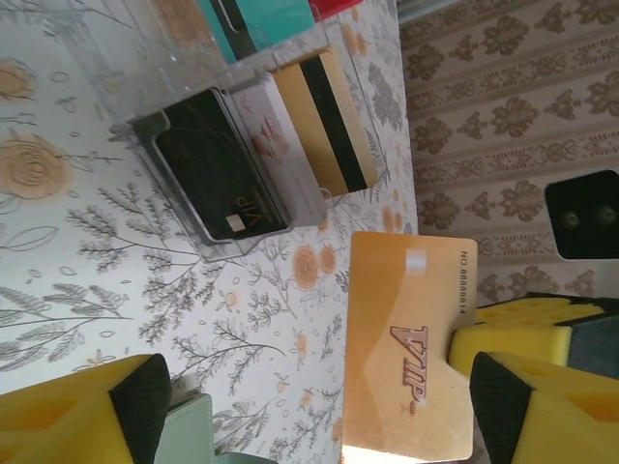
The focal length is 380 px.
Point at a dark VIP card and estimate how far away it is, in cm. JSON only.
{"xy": [211, 169], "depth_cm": 21.3}
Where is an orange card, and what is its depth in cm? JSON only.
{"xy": [413, 282], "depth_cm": 14.3}
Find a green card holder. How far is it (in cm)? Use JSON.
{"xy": [186, 442], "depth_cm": 20.3}
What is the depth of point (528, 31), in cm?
61.2
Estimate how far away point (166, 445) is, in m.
0.20
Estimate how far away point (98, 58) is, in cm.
19.7
